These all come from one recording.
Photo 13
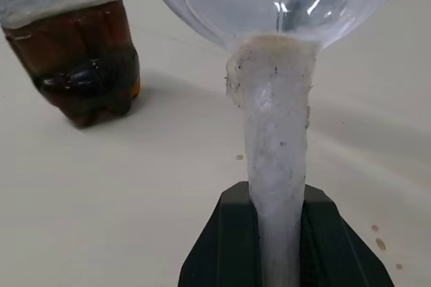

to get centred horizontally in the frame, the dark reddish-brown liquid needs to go right.
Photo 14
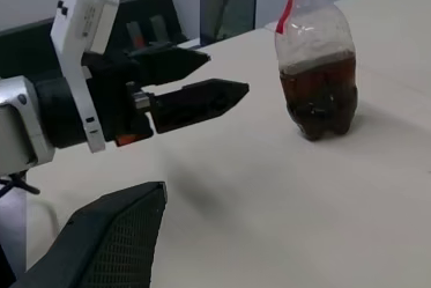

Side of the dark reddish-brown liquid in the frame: right.
